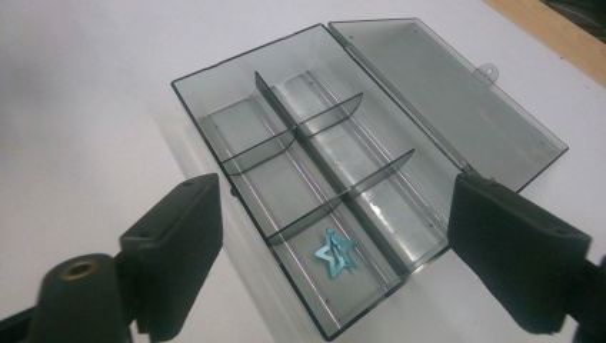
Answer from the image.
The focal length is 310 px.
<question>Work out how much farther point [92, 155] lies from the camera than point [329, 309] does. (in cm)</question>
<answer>4.0</answer>
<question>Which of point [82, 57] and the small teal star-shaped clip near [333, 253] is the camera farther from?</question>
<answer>point [82, 57]</answer>
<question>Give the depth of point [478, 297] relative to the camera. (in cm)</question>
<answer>19.8</answer>
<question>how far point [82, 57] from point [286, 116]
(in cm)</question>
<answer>19.4</answer>
